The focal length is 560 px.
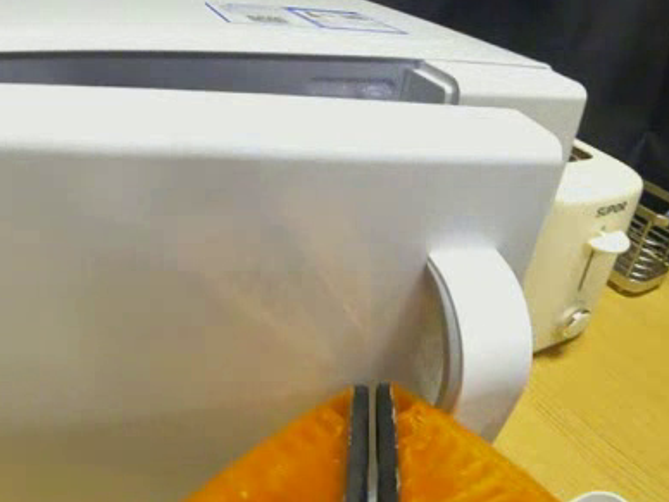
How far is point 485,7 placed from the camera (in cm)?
62.5

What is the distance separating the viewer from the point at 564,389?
0.365 meters

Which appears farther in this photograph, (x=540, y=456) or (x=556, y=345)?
(x=556, y=345)

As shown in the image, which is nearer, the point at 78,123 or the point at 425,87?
the point at 78,123

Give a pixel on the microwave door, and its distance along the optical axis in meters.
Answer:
(71, 285), 0.118 meters

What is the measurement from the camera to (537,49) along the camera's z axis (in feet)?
2.269

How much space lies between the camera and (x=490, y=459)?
0.109 metres

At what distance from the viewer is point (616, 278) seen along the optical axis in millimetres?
474

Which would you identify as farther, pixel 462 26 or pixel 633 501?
pixel 462 26

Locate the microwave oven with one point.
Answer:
(106, 26)

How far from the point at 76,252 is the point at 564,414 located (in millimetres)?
335

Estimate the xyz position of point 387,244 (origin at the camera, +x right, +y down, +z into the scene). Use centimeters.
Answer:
(1.3, -0.2, 13.7)

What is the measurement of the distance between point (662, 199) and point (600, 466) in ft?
1.013

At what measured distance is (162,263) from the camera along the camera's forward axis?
4.78 inches

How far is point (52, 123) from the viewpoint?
10.0cm

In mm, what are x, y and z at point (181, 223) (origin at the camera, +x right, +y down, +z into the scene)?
(-33, -6, 117)

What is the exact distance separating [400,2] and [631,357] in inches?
19.76

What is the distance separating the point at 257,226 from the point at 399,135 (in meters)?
0.041

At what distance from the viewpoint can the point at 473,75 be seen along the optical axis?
0.173 meters
